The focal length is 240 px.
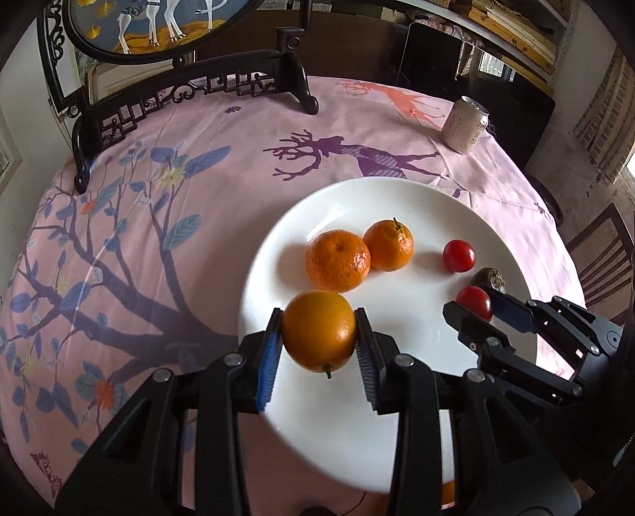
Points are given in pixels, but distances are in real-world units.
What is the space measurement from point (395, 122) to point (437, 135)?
0.080 meters

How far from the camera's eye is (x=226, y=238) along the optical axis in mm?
199

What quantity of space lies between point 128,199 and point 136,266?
98 mm

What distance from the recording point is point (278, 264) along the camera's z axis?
16.9cm

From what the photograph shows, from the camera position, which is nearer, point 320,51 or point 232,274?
point 232,274

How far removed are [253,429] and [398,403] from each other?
0.120 m

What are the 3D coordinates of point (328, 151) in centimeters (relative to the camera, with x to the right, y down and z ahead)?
(1.3, -12.2, 27.7)

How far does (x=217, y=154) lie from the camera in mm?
256

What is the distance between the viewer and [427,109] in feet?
1.371

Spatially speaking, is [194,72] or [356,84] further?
[356,84]

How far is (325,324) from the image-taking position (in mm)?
97

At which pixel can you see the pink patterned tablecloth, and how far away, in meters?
(158, 206), 0.212 meters

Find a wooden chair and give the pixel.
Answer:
(603, 253)

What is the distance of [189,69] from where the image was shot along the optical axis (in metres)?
0.239

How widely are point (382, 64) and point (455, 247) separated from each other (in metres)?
0.980

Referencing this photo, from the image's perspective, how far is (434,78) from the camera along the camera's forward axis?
6.110ft

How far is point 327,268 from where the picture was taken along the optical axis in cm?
15.9

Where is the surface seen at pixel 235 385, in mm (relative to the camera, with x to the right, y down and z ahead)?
(-27, 43, 67)

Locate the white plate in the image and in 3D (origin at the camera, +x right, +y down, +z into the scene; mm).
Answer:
(357,443), at (26, 126, 123)

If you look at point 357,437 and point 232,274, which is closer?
point 357,437
